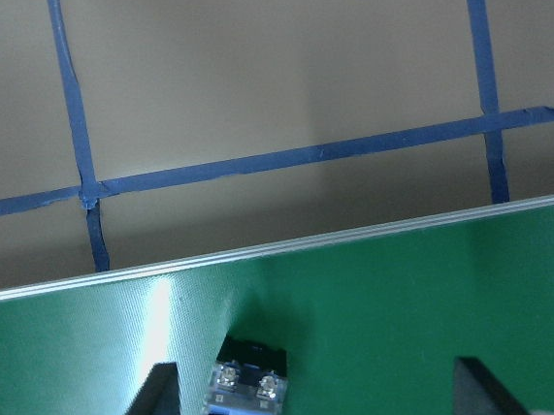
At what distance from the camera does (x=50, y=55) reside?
27.3 cm

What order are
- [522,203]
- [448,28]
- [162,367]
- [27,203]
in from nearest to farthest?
1. [162,367]
2. [522,203]
3. [448,28]
4. [27,203]

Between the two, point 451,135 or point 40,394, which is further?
point 451,135

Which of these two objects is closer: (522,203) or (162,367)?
(162,367)

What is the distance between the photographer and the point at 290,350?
0.211 m

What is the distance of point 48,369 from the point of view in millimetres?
218

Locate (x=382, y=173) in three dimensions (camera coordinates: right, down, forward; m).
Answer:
(0.063, -0.021, 0.269)

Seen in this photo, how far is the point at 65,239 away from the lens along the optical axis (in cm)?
28.3

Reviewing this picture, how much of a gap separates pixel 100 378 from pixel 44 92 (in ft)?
0.568

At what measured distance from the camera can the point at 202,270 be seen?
0.686 feet

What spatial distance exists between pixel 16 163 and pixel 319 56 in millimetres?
197

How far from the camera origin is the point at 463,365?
13.8 centimetres

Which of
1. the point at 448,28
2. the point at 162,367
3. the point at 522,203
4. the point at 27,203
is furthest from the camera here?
the point at 27,203

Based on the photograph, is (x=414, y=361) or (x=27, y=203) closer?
(x=414, y=361)

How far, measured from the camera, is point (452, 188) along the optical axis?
267mm

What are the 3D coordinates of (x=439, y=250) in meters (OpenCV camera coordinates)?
(0.073, 0.019, 0.202)

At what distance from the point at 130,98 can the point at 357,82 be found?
136 millimetres

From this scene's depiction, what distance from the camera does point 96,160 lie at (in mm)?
278

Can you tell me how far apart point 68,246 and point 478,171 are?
0.255 m

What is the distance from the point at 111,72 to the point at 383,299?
0.205 metres

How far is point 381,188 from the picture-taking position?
0.884 feet

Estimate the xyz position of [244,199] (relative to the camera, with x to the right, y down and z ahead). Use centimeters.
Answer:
(-2.0, -0.5, 27.5)

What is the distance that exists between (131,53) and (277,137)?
0.101 meters
